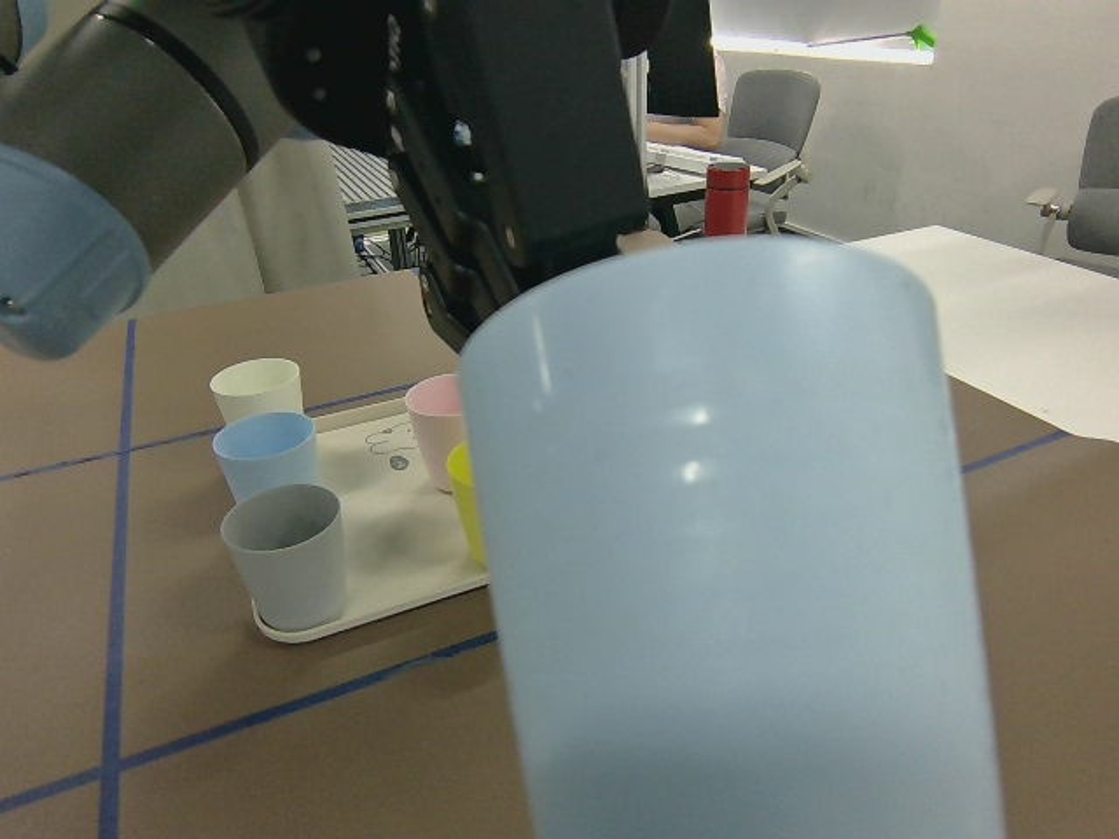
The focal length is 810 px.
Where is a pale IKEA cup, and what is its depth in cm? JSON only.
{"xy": [257, 385], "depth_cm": 75.5}
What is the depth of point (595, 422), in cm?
11.7
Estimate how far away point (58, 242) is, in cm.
26.3
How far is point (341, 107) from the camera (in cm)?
21.5
